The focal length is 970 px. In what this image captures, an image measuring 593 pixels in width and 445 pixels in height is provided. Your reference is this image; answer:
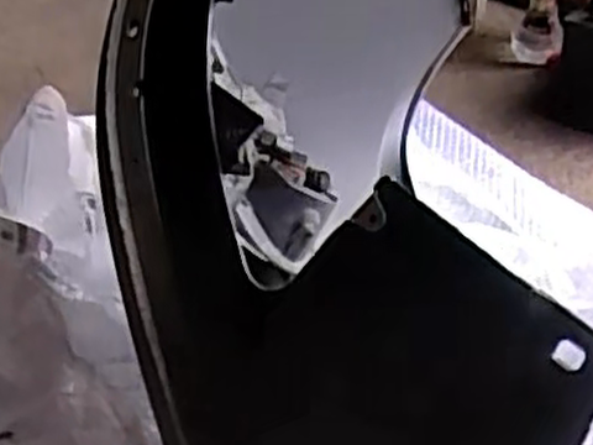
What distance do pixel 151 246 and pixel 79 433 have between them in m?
0.311

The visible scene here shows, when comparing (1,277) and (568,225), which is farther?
(568,225)

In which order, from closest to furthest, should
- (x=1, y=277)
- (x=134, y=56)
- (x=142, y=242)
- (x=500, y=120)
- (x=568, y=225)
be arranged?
(x=142, y=242), (x=134, y=56), (x=1, y=277), (x=568, y=225), (x=500, y=120)

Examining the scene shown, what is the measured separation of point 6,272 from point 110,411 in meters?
0.186

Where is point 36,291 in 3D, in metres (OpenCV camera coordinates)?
(-0.263, 0.069, 0.978)

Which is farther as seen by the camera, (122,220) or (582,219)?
(582,219)

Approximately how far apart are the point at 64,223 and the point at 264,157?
48.5 cm

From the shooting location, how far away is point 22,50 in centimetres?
180.0

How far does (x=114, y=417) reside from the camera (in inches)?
35.99

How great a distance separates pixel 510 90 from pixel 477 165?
10.94 inches

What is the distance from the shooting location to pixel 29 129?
1154 millimetres

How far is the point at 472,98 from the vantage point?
4.737 ft

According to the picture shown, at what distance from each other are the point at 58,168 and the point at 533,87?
2.312 ft

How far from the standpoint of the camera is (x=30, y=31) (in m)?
1.804

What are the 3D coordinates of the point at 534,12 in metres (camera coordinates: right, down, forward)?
(0.371, -0.327, 1.500)

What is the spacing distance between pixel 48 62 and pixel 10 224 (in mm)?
794

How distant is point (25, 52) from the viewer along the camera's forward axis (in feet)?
5.888

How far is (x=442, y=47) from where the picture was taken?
1100 mm

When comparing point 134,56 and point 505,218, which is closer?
point 134,56

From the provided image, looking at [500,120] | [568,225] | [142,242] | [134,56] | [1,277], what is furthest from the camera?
[500,120]

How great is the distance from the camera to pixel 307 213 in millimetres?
806

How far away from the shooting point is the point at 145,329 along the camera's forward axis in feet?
2.186

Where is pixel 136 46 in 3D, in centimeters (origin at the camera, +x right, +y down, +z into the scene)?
(-12.8, -14.1, 77.1)
